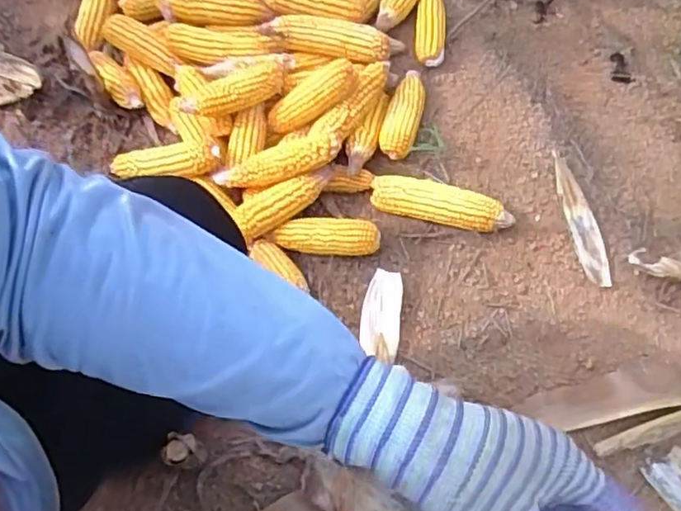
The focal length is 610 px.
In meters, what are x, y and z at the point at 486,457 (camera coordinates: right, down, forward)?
(0.066, 0.091, 0.279)

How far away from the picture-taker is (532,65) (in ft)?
3.19

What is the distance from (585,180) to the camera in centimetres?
88.5

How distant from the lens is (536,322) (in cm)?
81.1

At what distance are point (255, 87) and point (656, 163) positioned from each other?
0.62 m

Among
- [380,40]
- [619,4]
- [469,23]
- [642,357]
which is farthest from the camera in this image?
[619,4]

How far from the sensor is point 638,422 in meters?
0.73

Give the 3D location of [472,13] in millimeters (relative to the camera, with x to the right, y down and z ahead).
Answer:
(216, -395, 986)

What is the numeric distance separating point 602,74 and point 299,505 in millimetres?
807

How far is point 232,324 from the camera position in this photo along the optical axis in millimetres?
302

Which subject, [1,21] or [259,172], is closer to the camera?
[259,172]

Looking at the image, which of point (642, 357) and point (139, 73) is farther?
point (139, 73)

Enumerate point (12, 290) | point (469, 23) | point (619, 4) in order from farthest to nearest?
point (619, 4) > point (469, 23) > point (12, 290)

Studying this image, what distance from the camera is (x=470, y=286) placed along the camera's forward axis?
844 mm

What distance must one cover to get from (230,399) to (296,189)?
1.778 feet

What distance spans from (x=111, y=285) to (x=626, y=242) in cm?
75.0

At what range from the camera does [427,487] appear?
281 millimetres

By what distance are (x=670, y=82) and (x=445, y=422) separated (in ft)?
3.07

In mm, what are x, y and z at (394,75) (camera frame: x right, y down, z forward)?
(84, -282, 945)

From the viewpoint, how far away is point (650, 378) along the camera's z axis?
73.5 centimetres

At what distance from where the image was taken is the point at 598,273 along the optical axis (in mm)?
816

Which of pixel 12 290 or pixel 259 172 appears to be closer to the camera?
pixel 12 290

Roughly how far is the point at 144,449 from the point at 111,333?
18.56 inches
